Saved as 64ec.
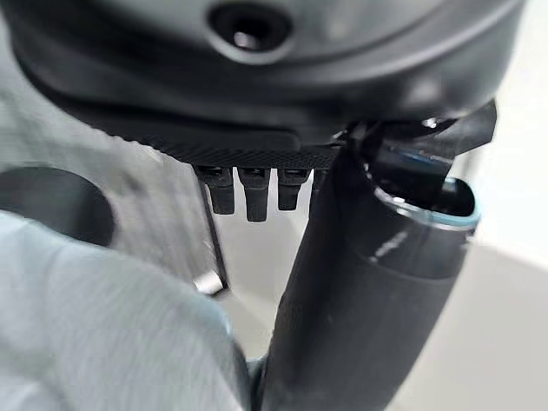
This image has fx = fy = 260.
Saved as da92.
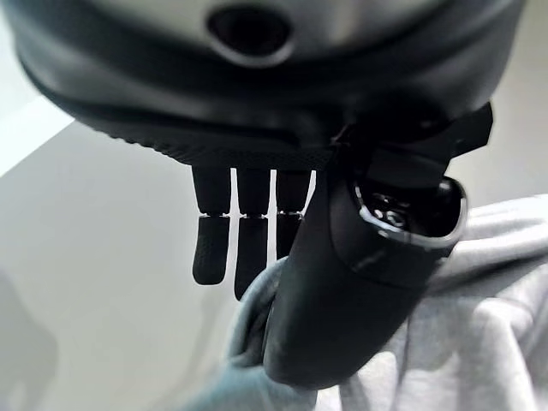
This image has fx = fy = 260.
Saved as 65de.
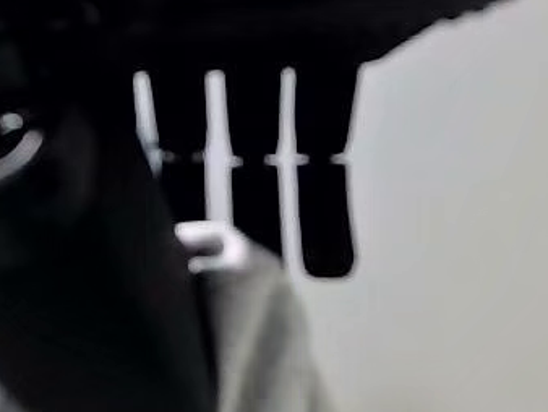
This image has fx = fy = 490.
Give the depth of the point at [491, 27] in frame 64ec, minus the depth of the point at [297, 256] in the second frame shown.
-33 mm

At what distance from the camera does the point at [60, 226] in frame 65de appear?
about 64 mm

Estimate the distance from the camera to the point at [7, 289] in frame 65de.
about 68 mm

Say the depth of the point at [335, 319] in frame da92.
about 74 mm

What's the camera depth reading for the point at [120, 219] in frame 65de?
about 70 mm

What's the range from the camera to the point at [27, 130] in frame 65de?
about 61 mm

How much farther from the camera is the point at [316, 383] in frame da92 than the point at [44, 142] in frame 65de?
41 mm

